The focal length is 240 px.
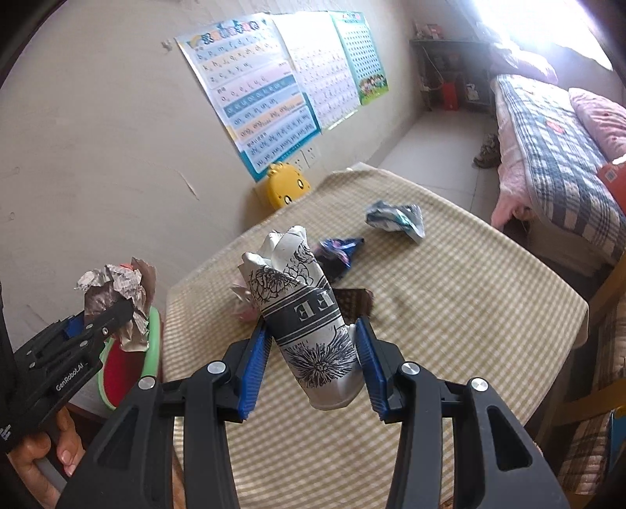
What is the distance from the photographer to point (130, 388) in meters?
0.385

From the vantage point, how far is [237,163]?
0.687m

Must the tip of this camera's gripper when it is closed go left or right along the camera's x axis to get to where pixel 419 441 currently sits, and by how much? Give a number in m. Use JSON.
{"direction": "right", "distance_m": 0.025}

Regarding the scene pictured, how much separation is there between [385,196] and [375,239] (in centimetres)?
10.7

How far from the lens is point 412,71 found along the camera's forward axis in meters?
1.390

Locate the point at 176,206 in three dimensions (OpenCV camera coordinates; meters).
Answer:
(-0.384, -0.162, 0.583)

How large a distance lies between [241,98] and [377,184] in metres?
0.537

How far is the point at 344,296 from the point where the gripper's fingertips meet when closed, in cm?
15.0

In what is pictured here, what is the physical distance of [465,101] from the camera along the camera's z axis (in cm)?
150.9

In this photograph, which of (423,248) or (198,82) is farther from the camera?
(198,82)

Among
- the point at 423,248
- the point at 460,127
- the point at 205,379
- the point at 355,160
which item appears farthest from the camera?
the point at 460,127

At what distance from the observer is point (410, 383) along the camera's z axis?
66 millimetres

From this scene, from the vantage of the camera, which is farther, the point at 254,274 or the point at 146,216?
the point at 146,216

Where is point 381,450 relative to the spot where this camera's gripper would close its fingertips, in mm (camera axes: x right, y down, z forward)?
(64, 144, 46)

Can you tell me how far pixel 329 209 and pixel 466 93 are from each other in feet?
7.278

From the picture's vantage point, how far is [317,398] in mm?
93

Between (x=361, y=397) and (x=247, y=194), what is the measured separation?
705 mm

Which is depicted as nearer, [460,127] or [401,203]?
[401,203]

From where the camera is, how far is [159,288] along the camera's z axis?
604 millimetres

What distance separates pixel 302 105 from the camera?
0.791m

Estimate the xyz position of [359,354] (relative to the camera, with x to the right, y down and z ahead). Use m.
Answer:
(0.020, 0.039, 0.098)

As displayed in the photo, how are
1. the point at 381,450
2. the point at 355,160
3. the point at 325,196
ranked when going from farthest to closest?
the point at 355,160
the point at 325,196
the point at 381,450

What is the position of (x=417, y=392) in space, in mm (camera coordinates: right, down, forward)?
(31, 39, 61)

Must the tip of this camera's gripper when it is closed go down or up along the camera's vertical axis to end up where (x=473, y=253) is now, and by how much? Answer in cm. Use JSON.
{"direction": "up", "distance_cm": 5.1}

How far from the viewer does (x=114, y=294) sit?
0.466 ft

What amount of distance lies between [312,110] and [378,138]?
59.3 centimetres

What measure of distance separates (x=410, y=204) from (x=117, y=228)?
67.4 cm
